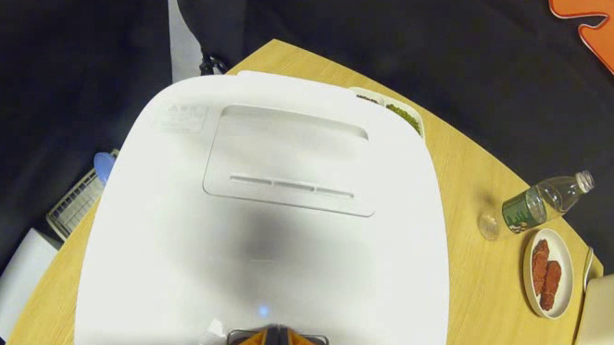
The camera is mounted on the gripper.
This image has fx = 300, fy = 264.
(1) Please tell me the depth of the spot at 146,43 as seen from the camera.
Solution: 70.5 cm
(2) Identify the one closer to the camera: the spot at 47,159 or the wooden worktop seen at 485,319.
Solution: the wooden worktop seen at 485,319
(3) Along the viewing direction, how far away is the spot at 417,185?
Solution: 20.6 cm
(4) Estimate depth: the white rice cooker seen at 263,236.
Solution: 15.8 cm
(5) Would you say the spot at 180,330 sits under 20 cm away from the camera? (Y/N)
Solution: Y
